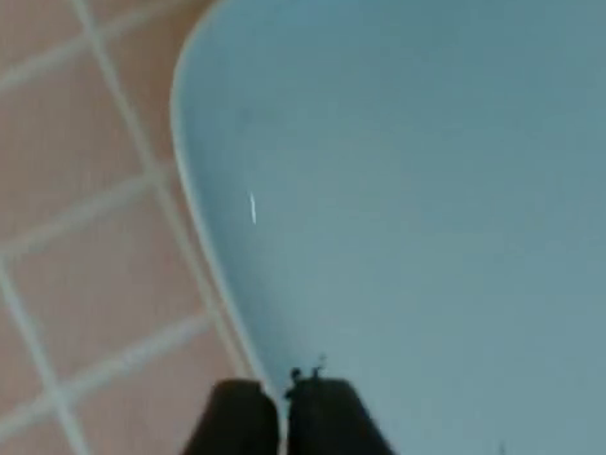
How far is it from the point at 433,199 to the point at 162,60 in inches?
3.46

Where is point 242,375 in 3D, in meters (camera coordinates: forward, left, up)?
(0.327, 0.017, -0.041)

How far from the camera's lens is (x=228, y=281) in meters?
0.312

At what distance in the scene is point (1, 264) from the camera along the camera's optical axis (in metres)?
0.309

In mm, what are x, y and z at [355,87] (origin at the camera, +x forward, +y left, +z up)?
(332, -15, 40)

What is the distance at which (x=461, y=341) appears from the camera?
34.1 cm

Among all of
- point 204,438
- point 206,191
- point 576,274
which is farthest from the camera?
point 576,274

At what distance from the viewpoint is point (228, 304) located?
31.3 cm

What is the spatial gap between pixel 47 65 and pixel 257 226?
7.2 centimetres

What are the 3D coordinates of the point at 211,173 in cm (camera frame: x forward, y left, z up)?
(31.1, 2.5, 1.4)

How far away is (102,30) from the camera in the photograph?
12.48 inches

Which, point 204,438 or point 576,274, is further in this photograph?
point 576,274

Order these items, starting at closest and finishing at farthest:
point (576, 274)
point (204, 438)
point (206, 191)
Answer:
point (204, 438) → point (206, 191) → point (576, 274)

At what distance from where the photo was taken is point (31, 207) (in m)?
0.311

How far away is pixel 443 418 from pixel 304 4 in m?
0.124

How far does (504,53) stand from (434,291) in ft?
0.242

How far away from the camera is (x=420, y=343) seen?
33.7 cm

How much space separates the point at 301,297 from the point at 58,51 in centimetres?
9.5

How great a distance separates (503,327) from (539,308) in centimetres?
1.3

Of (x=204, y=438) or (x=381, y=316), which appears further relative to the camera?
(x=381, y=316)

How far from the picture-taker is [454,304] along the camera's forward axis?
0.341 meters

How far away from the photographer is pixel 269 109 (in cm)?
31.8
